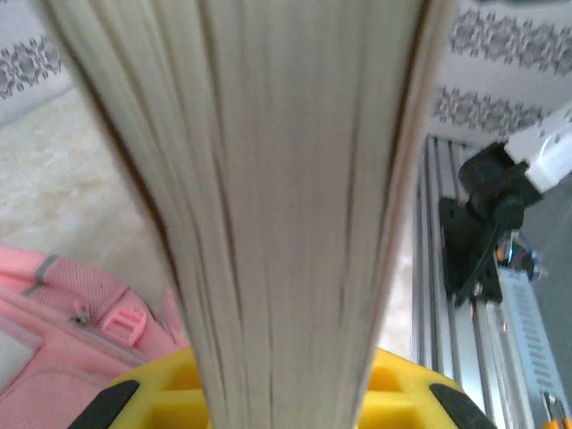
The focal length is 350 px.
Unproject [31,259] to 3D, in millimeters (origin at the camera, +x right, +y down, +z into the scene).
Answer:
(-262, 45, 368)

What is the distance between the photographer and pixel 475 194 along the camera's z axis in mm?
427

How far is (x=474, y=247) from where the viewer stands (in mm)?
472

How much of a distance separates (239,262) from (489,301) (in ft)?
1.605

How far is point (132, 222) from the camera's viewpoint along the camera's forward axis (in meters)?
0.478

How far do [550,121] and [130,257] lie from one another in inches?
20.30

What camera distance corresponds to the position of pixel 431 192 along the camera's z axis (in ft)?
1.979

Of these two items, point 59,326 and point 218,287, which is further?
point 59,326

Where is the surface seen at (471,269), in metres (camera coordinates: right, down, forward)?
(0.252, 0.068, 0.460)

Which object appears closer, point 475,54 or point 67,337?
point 67,337

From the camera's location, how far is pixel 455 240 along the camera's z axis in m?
0.494

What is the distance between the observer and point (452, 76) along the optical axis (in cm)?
65.8

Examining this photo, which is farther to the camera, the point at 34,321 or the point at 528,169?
the point at 528,169

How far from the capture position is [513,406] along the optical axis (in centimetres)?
35.4

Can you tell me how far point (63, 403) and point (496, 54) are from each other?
77.6 centimetres

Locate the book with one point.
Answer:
[286, 179]

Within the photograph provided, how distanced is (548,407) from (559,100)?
546mm

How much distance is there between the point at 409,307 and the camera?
1.403ft
